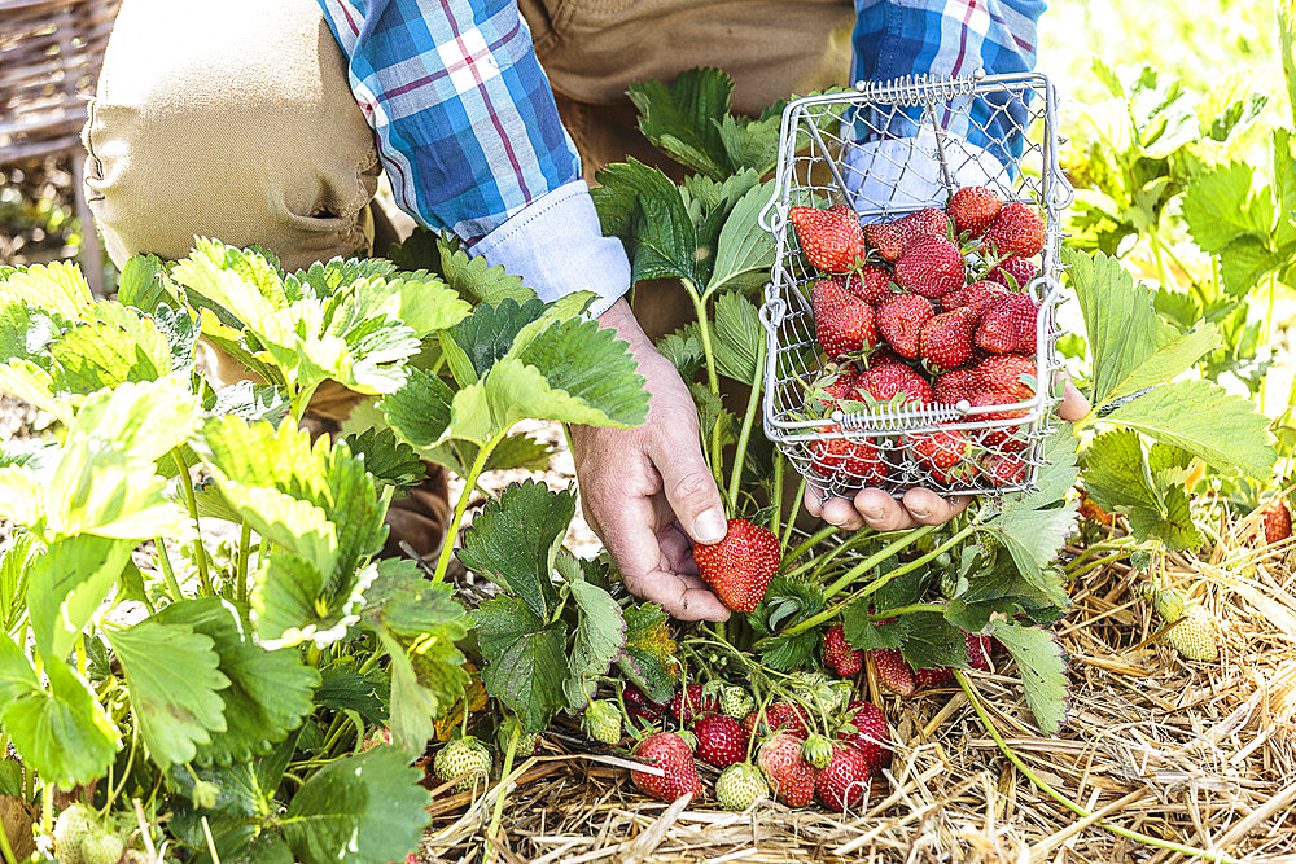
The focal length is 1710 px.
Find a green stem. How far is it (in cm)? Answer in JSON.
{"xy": [747, 428], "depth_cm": 89.4}
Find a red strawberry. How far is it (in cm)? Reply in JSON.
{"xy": [739, 564], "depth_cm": 84.9}
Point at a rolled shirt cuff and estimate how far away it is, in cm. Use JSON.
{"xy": [560, 249], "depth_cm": 91.7}
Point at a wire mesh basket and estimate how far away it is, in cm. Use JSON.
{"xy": [893, 183], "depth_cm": 99.3}
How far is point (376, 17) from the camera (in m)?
0.892
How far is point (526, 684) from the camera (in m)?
0.805
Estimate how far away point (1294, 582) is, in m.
1.000
